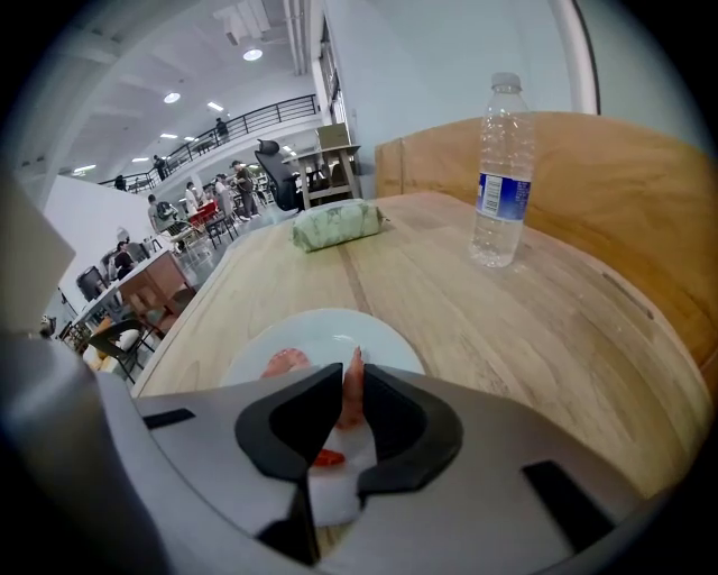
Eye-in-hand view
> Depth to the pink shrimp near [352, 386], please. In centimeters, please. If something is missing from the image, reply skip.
9.6 cm
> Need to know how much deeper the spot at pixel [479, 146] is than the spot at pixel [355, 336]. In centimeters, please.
22.4 cm
